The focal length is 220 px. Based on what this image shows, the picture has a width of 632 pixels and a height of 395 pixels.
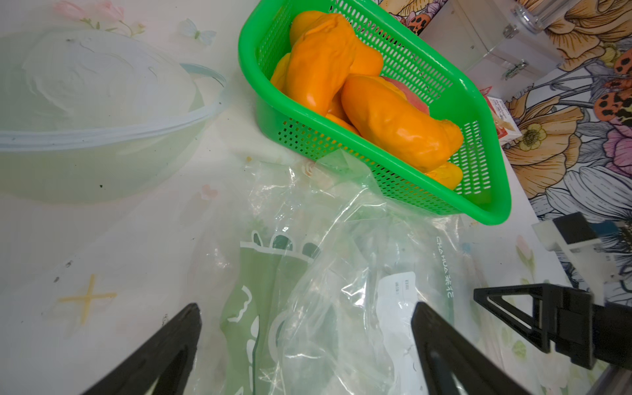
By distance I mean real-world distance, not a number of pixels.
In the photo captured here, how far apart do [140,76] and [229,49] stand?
122 millimetres

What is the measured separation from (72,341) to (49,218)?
0.091 meters

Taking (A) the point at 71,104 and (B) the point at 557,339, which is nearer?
(A) the point at 71,104

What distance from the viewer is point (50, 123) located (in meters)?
0.197

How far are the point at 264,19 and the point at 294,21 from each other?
0.114 meters

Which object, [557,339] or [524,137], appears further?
[524,137]

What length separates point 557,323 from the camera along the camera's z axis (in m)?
0.240

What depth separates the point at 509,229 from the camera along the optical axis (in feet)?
1.482

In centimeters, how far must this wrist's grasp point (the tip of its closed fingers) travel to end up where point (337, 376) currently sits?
16.6

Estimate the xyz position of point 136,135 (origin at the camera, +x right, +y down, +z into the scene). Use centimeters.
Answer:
(-17.5, -5.3, 22.4)

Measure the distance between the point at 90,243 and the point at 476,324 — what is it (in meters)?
0.466

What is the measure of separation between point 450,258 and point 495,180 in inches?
4.88

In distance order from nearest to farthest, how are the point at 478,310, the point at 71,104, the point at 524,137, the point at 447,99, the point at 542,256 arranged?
the point at 71,104, the point at 478,310, the point at 447,99, the point at 542,256, the point at 524,137

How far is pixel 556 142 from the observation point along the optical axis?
21.37 inches

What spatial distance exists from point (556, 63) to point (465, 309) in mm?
563

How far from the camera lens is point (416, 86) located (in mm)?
400

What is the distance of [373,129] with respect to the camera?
0.256m

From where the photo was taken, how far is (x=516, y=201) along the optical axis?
1.667ft

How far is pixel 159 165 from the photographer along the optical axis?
223 millimetres

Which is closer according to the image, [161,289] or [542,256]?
[161,289]

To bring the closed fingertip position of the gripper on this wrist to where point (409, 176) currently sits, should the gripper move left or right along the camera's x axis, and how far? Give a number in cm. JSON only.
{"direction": "right", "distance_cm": 10.3}

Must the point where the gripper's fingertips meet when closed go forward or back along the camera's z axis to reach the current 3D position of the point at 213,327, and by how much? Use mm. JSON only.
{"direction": "forward", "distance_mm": 99}

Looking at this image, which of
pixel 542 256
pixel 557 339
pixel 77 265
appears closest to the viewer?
pixel 77 265

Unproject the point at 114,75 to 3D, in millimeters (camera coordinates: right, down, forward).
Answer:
(-209, -115, 236)

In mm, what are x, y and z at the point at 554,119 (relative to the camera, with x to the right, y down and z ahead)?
(602, -165, 544)

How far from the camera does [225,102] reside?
0.281m

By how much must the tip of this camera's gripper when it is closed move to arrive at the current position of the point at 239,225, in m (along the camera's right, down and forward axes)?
(-0.074, -0.016, 0.138)
